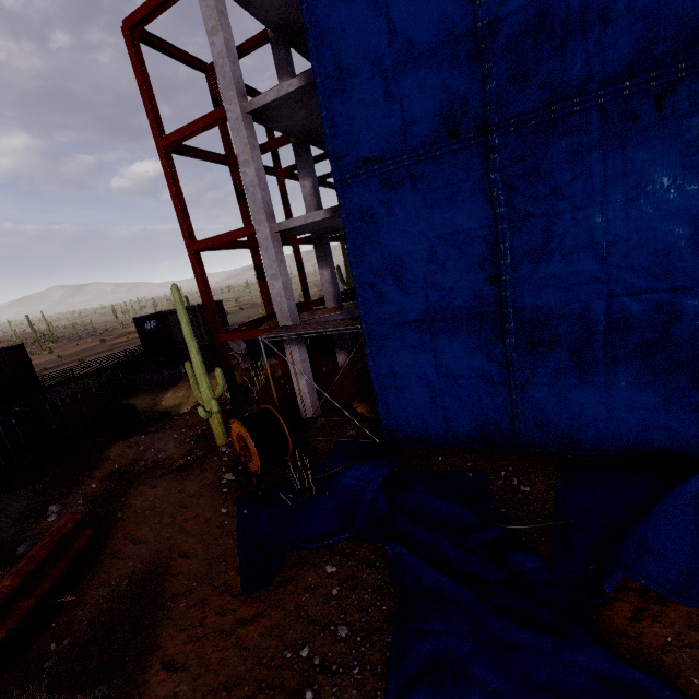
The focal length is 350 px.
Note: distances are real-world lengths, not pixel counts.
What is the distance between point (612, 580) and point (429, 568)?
286cm

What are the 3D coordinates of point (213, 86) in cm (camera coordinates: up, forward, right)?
(1235, 1644, -640)

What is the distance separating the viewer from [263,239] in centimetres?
1298

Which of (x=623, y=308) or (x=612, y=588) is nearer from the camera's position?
(x=612, y=588)

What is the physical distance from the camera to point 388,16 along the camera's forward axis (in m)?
7.86

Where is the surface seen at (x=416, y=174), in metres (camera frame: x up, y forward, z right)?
(4.30, 8.58, 1.65)

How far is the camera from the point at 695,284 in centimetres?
707

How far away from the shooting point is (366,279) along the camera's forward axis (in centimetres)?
991

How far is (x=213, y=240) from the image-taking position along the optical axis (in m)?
14.1

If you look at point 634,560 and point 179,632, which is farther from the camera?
point 179,632

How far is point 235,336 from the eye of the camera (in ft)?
49.7

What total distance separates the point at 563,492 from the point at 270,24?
1897 cm

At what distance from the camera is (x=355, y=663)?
5355mm

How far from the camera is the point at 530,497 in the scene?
776 cm

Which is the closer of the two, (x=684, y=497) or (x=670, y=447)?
(x=684, y=497)

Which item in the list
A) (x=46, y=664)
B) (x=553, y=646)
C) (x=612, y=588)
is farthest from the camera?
(x=46, y=664)

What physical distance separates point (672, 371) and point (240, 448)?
1090 cm

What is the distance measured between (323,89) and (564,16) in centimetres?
524

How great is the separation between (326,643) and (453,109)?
1079 centimetres

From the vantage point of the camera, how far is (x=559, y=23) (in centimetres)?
675

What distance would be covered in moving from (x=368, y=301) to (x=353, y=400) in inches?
226

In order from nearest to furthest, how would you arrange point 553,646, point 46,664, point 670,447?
point 553,646 < point 46,664 < point 670,447

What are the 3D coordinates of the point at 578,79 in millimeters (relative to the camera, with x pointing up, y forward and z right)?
(5317, 6875, 4501)
